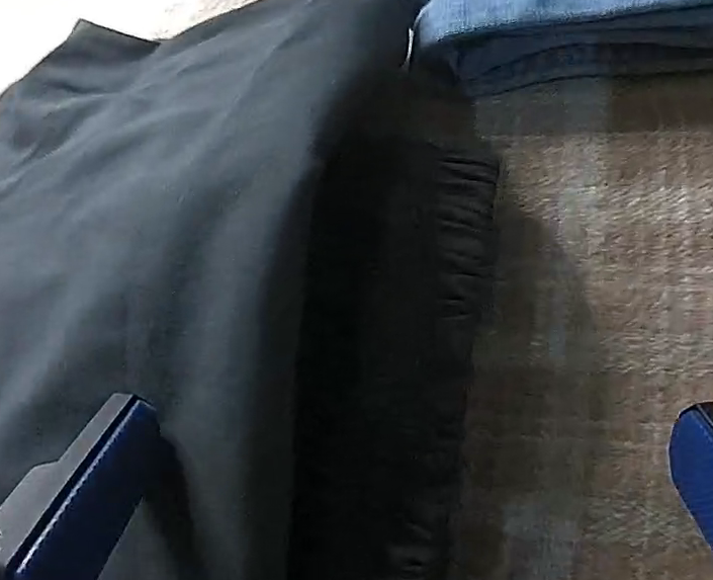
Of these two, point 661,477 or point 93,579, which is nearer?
point 93,579

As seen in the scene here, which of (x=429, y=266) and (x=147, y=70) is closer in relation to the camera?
(x=429, y=266)

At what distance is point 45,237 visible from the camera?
6.85 inches

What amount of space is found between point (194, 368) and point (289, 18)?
0.366 ft

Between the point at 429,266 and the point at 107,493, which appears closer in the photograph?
the point at 107,493

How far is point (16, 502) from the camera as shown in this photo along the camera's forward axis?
7.9 cm

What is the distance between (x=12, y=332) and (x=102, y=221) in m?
0.05

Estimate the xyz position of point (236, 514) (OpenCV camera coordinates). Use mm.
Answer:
(-21, 39, 102)

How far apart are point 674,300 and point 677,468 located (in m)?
0.05

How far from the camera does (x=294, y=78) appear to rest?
14.3cm

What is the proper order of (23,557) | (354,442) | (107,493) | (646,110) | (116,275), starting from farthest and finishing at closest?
(646,110)
(116,275)
(354,442)
(107,493)
(23,557)

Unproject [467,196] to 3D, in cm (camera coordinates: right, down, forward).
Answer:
(2.5, -2.1, 13.7)

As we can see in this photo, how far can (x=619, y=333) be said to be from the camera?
0.14m

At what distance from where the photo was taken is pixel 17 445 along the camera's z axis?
13.9 cm

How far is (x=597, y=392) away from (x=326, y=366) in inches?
2.54

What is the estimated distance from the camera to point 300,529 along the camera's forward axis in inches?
4.32

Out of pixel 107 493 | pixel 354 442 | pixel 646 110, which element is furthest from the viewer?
pixel 646 110

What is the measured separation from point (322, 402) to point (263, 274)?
2.6 centimetres

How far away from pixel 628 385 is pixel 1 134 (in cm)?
26.5

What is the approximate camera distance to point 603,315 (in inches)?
5.66

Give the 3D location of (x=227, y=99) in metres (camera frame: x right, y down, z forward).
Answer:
(-0.035, -0.049, 0.157)

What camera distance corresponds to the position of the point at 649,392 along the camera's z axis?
0.435 ft

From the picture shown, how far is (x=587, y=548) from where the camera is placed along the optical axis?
4.91 inches
